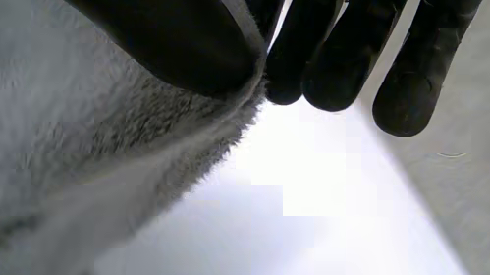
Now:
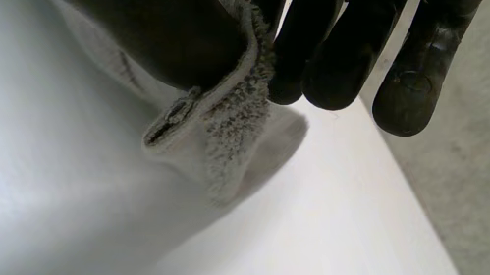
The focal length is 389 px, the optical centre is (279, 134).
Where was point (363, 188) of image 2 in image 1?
[392, 263]
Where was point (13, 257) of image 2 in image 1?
out of view
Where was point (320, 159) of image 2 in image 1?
[339, 237]
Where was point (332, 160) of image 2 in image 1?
[354, 236]
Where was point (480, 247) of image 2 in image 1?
out of view
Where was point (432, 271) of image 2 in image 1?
out of view
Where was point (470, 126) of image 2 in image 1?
out of view
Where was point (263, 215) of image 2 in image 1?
out of view
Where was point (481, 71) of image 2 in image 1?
out of view
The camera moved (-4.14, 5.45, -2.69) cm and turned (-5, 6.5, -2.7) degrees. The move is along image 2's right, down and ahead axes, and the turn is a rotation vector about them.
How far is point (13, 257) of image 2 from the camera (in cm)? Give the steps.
Match in image 1: out of view, so can't triangulate
Depth by eye ≈ 22.6 cm
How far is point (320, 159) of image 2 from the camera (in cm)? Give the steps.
Match in image 1: (339, 237)
Lens distortion: small
Without the rotation = (339, 237) rotated by (5, -6.5, 2.7) degrees = (290, 202)
Shift in y = 202 − 159 = 43 px
Pixels from centre = 202 − 134 = 68 px
Depth = (focal length × move down − pixels from centre × move ahead) ÷ shift = (389 × 5.45 − 68 × (-2.69)) ÷ 43 = (2120.05 − (-182.92)) ÷ 43 = 2302.97 ÷ 43 = 53.6 cm
